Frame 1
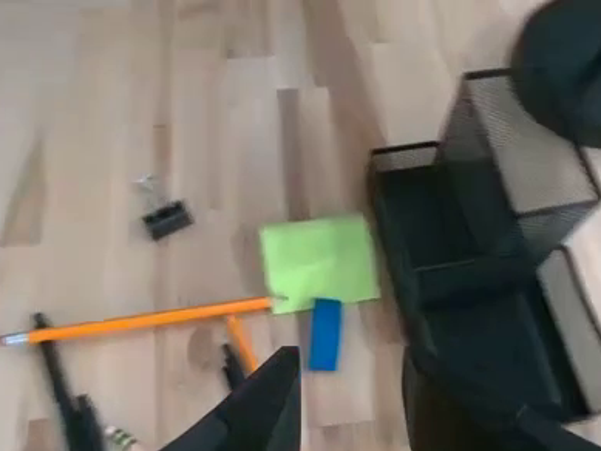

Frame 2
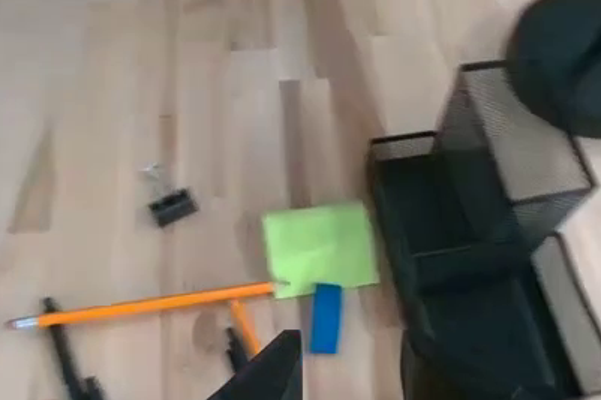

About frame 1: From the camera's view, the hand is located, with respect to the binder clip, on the right.
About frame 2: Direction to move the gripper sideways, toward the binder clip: left.
